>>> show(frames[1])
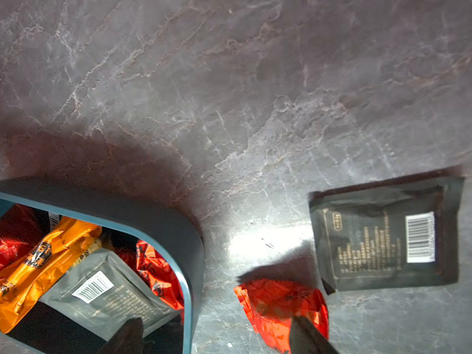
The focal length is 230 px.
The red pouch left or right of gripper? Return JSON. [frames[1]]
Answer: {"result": "left"}
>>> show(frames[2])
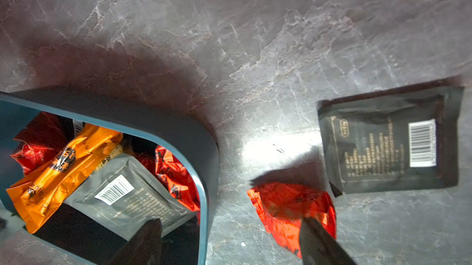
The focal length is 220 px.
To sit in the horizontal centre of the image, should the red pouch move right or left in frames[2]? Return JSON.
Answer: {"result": "right"}
